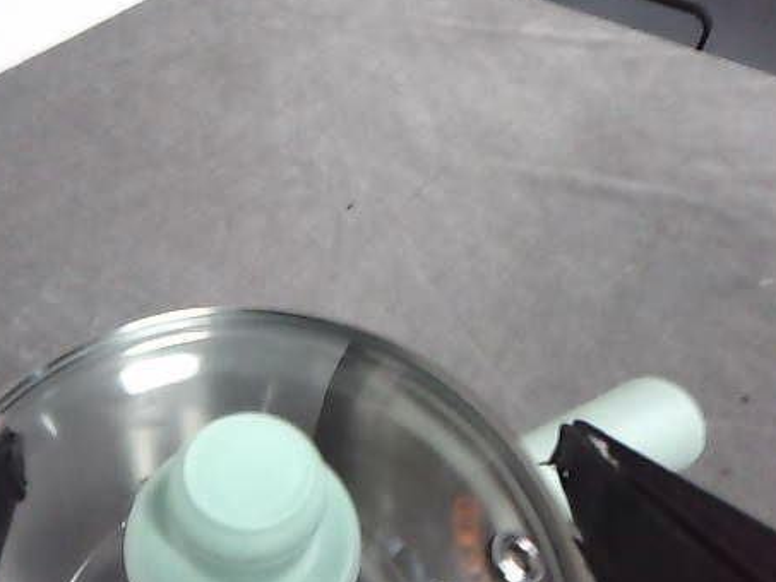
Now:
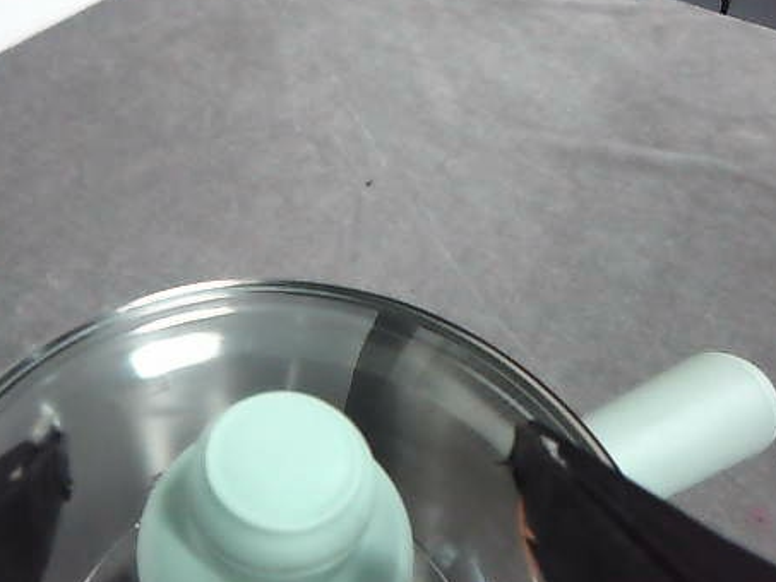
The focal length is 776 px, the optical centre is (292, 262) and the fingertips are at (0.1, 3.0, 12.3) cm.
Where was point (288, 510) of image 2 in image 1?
[251, 513]
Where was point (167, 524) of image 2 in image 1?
[150, 522]
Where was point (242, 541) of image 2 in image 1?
[211, 538]
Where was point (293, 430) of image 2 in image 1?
[257, 448]
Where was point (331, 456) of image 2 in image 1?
[289, 469]
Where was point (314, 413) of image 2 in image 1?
[276, 434]
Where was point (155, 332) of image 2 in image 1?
[143, 354]
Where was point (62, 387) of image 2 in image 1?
[60, 401]
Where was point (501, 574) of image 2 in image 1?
[435, 567]
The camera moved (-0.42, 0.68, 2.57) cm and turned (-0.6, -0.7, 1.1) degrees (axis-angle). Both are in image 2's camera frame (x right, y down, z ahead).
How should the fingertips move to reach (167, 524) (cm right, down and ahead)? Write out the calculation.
Same point in image 1: (150, 522)
Lens distortion: small
Without the rotation = (150, 522) rotated by (0.6, 0.7, -1.1) degrees = (165, 515)
Disparity in y = 515 − 524 = -9 px, too small to triangulate
Depth by eye ≈ 13.8 cm
Right of the camera = (x − centre x) × depth / focal length = (167 − 292) × 13.8 / 776 = -2.2 cm
Down from the camera = (y − centre y) × depth / focal length = (524 − 262) × 13.8 / 776 = 4.7 cm
Offset = (right, down, depth) − fingertips = (-2.2, 4.7, 13.8) − (0.1, 3.0, 12.3) = (-2.3, 1.7, 1.5) cm
Between the fingers? no
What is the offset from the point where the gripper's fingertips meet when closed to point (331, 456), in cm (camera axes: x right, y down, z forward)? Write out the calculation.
Same point in image 1: (289, 469)
Lens distortion: small
Without the rotation = (289, 469) rotated by (0.6, 0.7, -1.1) degrees = (302, 460)
Disparity in x = 302 − 331 = -29 px
Pixels from centre = 302 − 292 = 10 px
Depth = (focal length × move right − pixels from centre × move ahead) / disparity = (776 × (-0.42) − 10 × 2.57) / (-29) = (-325.92 − 25.7) / (-29) = -351.62 / (-29) = 12.1 cm
Right of the camera = (x − centre x) × depth / focal length = (331 − 292) × 12.1 / 776 = 0.6 cm
Down from the camera = (y − centre y) × depth / focal length = (456 − 262) × 12.1 / 776 = 3.0 cm
Offset = (right, down, depth) − fingertips = (0.6, 3.0, 12.1) − (0.1, 3.0, 12.3) = (0.5, 0.0, -0.2) cm
Between the fingers? yes
